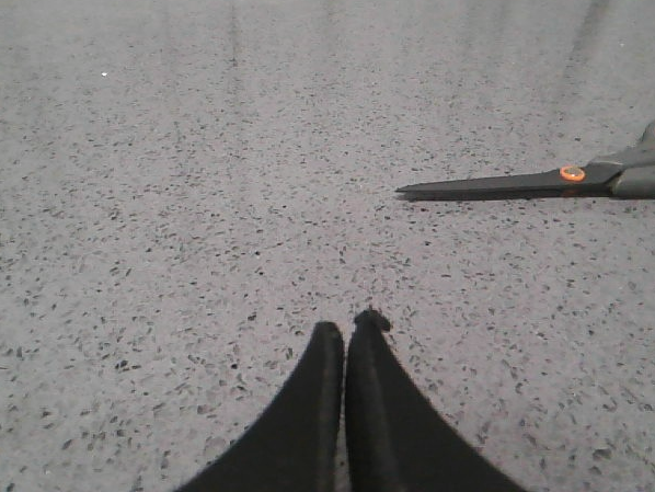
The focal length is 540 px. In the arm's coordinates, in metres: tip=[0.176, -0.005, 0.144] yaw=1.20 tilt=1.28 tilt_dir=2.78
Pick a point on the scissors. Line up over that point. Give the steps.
Scissors: at (565, 178)
Going straight down, the gripper lands at: (340, 458)
Gap right in the image ≈ 0.099 m
Gap up in the image ≈ 0.130 m
Image right, in the arm's axes = (cos(yaw), sin(yaw)) = (cos(1.20), sin(1.20)) = (0.362, 0.932)
Image up, in the arm's axes = (-sin(yaw), cos(yaw)) = (-0.932, 0.362)
Move = gap right · image right + gap up · image up = 0.099 · (0.362, 0.932) + 0.130 · (-0.932, 0.362) = (-0.085, 0.139) m
Target = tip + move = (0.176, -0.005) + (-0.085, 0.139) = (0.091, 0.134) m
Length of the move = √((-0.085)² + 0.139²) = 0.163 m
Lined up already (within 0.02 m)? 0.163 ≥ 0.02, so no
